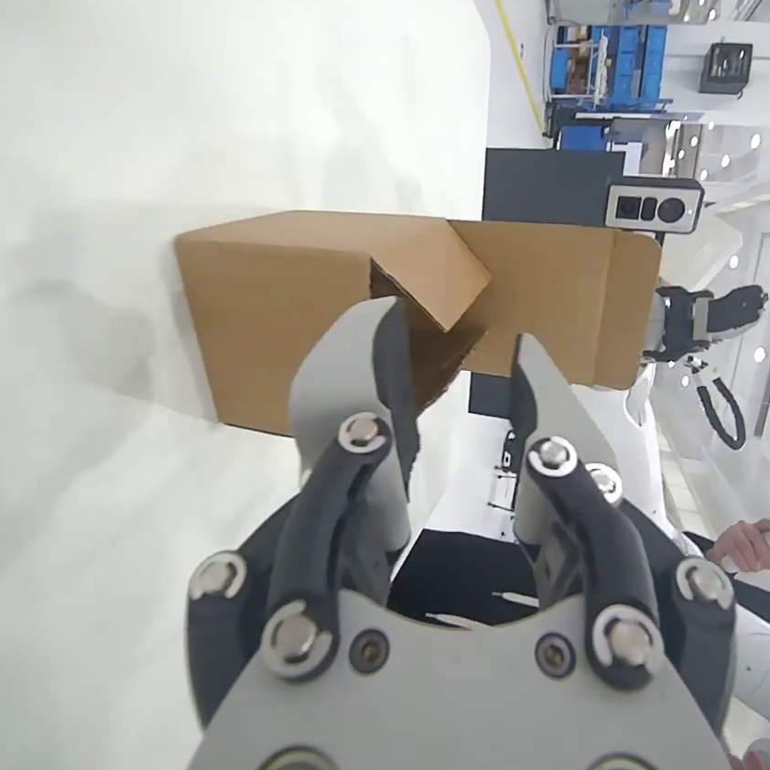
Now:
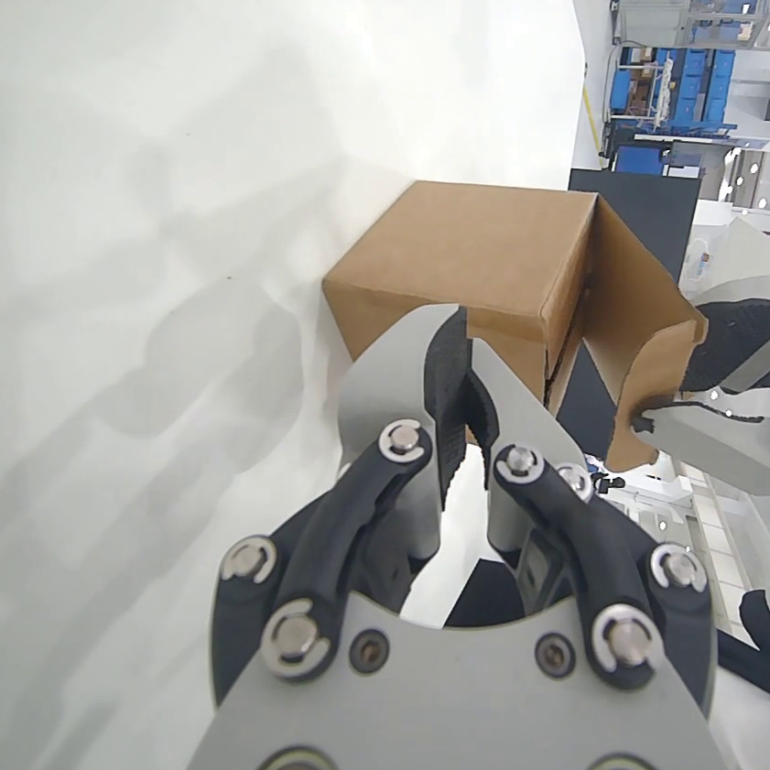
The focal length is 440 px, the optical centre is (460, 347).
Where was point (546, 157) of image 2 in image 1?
[457, 138]
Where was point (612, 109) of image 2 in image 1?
[553, 89]
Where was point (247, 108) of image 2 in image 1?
[81, 93]
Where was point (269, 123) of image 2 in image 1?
[106, 105]
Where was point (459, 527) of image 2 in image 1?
hidden
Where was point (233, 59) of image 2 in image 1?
[63, 53]
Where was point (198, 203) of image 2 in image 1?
[39, 178]
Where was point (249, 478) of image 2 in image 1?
[126, 427]
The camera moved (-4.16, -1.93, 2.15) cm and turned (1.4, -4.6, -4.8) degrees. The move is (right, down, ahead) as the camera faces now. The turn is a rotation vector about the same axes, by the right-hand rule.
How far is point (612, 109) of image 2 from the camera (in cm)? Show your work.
In image 1: (553, 89)
Lens distortion: small
Corrected for the turn = (553, 89) rotated by (-1.4, 4.6, 4.8) degrees = (610, 108)
Parallax in x = 610 − 612 = -2 px, too small to triangulate
Depth ≈ 667.0 cm
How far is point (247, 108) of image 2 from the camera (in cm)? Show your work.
In image 1: (81, 93)
Lens distortion: too large to triangulate
Depth ≈ 11.3 cm
